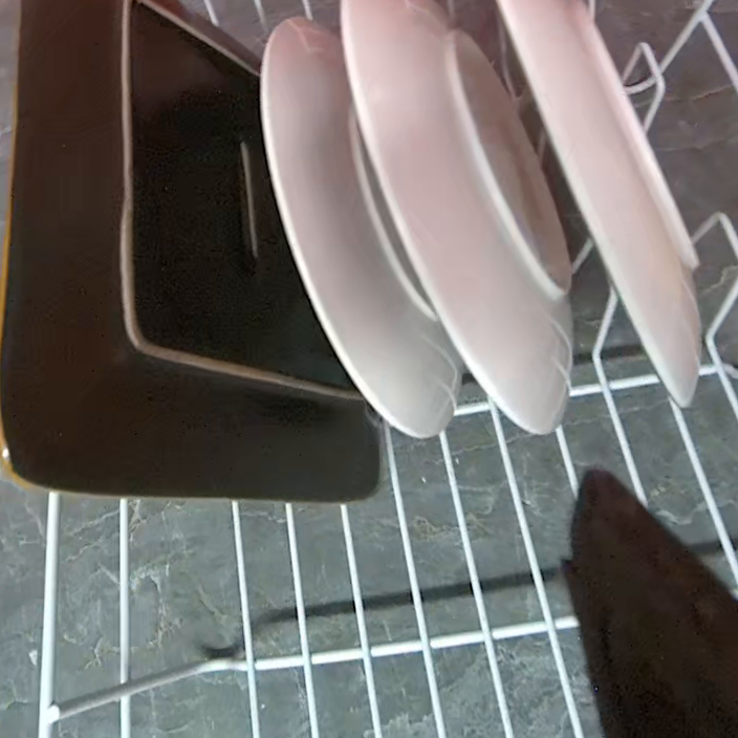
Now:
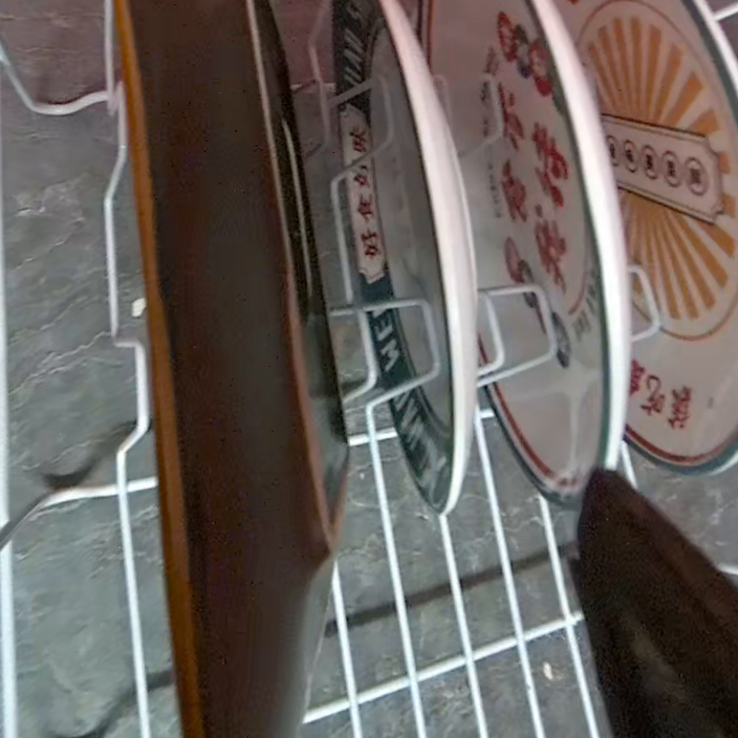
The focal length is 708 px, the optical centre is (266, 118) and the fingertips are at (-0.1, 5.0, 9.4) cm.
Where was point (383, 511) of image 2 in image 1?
[474, 493]
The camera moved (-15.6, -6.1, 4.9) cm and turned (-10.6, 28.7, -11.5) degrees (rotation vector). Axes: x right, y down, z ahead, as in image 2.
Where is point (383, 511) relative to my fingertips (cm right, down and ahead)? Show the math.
In image 1: (474, 493)
Lens distortion: small
With the camera's turn undone = (474, 493) rotated by (10.6, -28.7, 11.5) degrees = (49, 335)
Shift in x = 49 − 383 = -334 px
Pixels from centre = 49 − 266 = -217 px
Depth = (focal length × move right − pixels from centre × move ahead) / shift = (708 × (-15.6) − (-217) × 4.9) / (-334) = (-11044.8 − (-1063.3)) / (-334) = -9981.5 / (-334) = 29.9 cm
Right of the camera ≈ 4.9 cm
Down from the camera ≈ 15.6 cm
Offset = (right, down, depth) − fingertips = (4.9, 15.6, 29.9) − (-0.1, 5.0, 9.4) = (5.0, 10.6, 20.5) cm
If I closed now, would that point be between the fingertips? no
